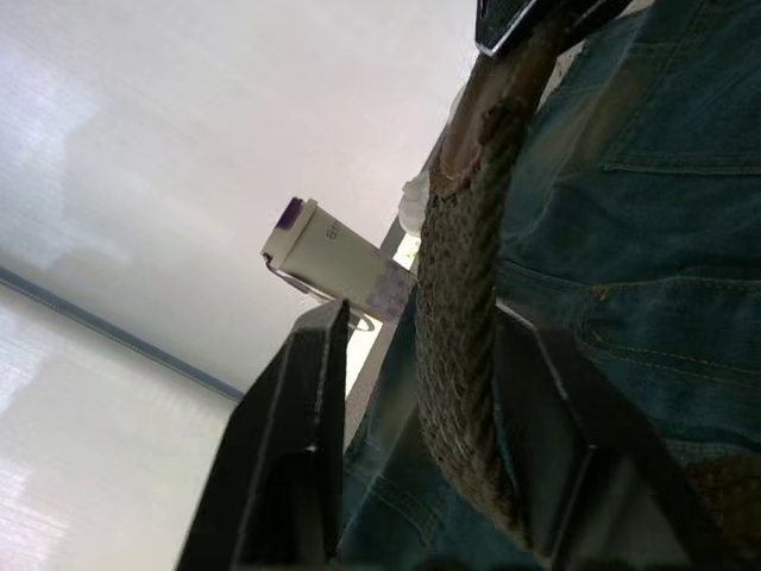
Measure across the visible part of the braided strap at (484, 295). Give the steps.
Physical span ≈ 7.7 cm
Endpoints: (465, 497), (508, 56)
Apparent span = √((508 − 465)² + (497 − 56)²) = 443 px
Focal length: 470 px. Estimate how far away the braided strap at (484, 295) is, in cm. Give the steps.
Depth = focal length × physical span ÷ apparent span = 470 × 7.7 ÷ 443 = 8.2 cm
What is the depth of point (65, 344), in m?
0.699
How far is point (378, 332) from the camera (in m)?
0.567
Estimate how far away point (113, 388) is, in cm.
70.0
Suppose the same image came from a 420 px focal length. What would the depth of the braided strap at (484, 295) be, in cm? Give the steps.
Depth = focal length × physical span ÷ apparent span = 420 × 7.7 ÷ 443 = 7.3 cm
